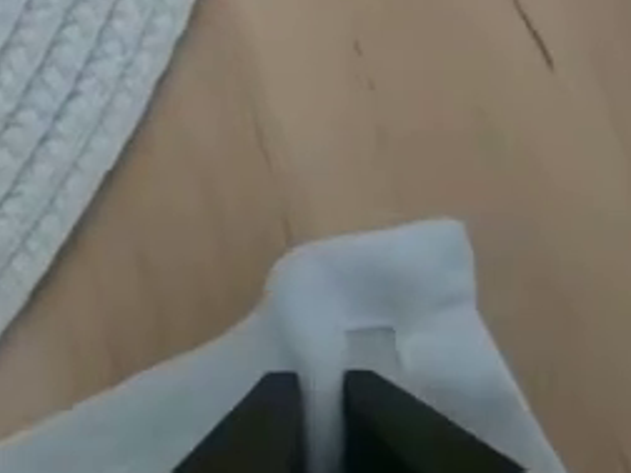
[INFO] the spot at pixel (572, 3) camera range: 131 millimeters
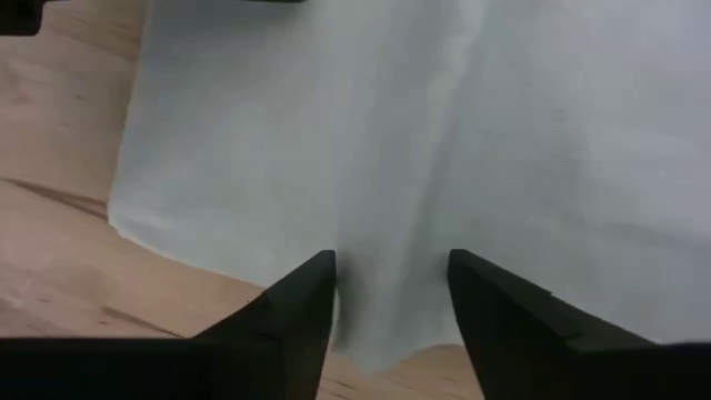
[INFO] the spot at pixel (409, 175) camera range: 117 millimeters
